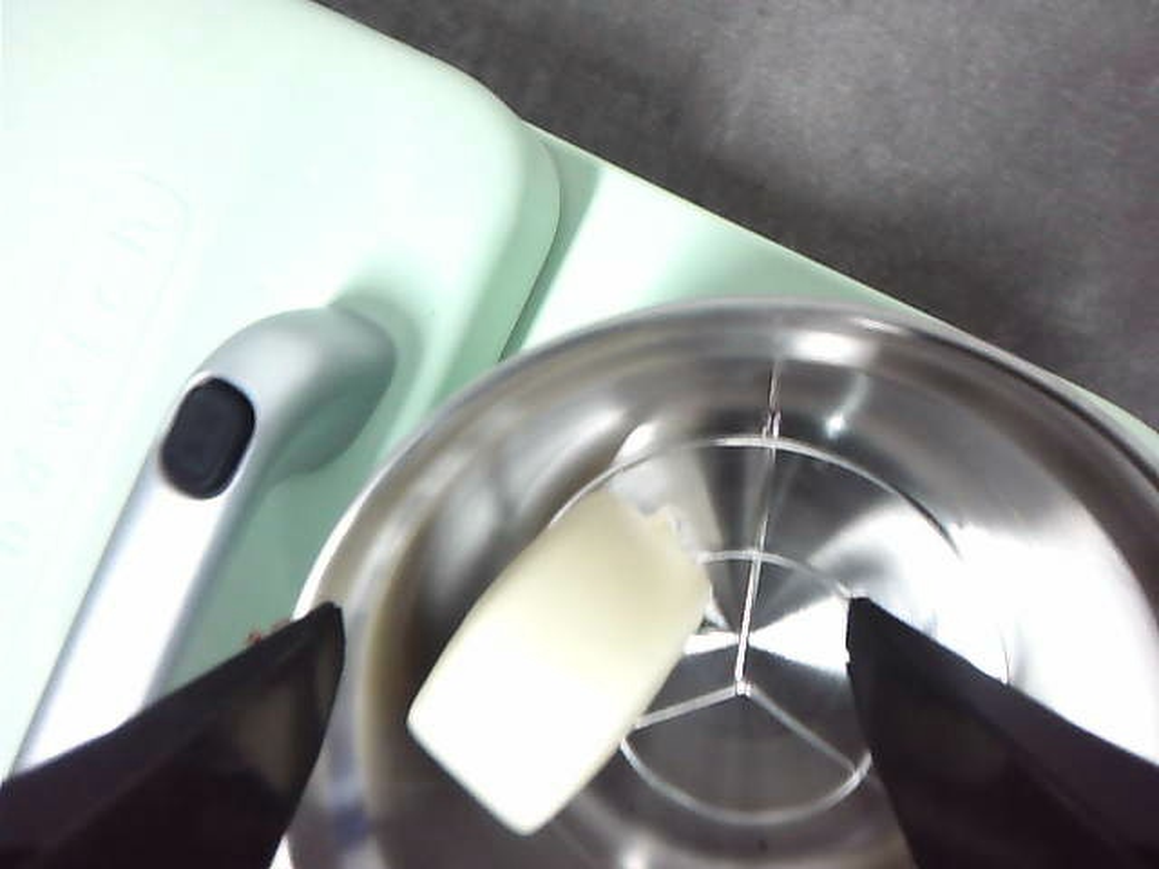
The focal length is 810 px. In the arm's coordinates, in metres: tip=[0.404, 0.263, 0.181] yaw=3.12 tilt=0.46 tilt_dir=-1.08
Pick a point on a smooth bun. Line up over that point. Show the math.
Smooth bun: at (560, 663)
Spot straight below the gripper: (624, 606)
Error right in the picture ≈ -0.011 m
Error up in the picture ≈ -0.010 m
Picture right, in the arm's axes = (cos(yaw), sin(yaw)) = (cos(3.12), sin(3.12)) = (-1.000, 0.022)
Picture up, in the arm's axes = (-sin(yaw), cos(yaw)) = (-0.022, -1.000)
Move = error right × picture right + error up × picture up = -0.011 × (-1.000, 0.022) + (-0.010) × (-0.022, -1.000) = (0.011, 0.010) m
New position = tip + move = (0.404, 0.263) + (0.011, 0.010) = (0.415, 0.273) m
Length of the move = √(0.011² + 0.010²) = 0.015 m
Lined up before the move (within 0.02 m)? 0.015 < 0.02, so yes
